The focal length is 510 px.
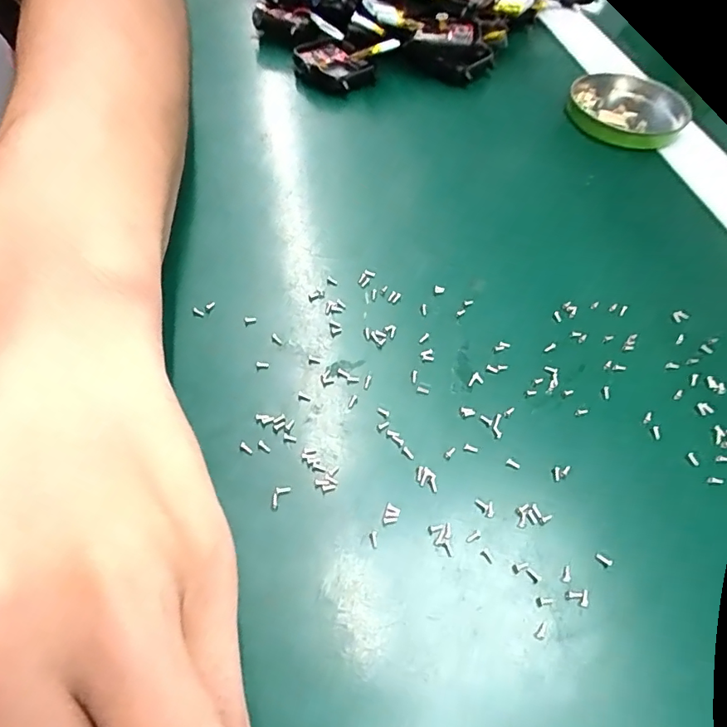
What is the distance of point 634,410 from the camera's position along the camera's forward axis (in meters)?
0.181

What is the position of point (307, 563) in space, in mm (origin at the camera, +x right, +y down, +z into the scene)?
(-20, 70, 177)

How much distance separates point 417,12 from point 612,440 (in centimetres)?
27.5

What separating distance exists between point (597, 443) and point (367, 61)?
0.249m

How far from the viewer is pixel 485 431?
0.572ft

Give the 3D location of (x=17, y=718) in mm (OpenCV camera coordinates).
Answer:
(-48, 49, 70)

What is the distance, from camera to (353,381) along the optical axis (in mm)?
182

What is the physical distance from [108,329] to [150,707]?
82mm

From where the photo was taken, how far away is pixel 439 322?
200mm

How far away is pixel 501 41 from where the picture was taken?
32.7cm

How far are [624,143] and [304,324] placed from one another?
0.712 feet

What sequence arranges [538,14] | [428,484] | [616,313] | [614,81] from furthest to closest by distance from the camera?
[538,14]
[614,81]
[616,313]
[428,484]

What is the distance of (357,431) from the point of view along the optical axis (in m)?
0.173

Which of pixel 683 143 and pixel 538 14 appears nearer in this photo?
pixel 683 143

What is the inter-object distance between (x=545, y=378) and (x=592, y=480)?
0.128 feet

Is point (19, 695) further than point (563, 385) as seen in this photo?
No

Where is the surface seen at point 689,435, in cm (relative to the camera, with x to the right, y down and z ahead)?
(11.3, 2.5, 17.7)

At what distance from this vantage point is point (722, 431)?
17.7 centimetres

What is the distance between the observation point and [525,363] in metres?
0.190

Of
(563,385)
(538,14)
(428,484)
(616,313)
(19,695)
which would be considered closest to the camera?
(19,695)

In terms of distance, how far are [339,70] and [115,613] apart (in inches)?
12.26

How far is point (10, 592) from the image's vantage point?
0.072 m

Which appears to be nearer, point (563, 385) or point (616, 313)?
point (563, 385)
